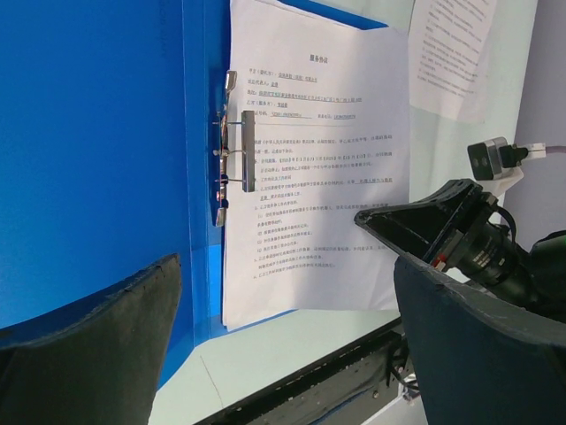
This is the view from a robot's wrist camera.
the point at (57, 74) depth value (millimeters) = 242
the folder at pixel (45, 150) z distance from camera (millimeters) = 246
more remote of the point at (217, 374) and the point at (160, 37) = point at (217, 374)
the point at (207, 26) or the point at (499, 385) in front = point at (499, 385)
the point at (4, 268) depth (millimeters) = 245
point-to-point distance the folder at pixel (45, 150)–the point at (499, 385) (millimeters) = 271
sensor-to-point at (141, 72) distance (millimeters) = 274
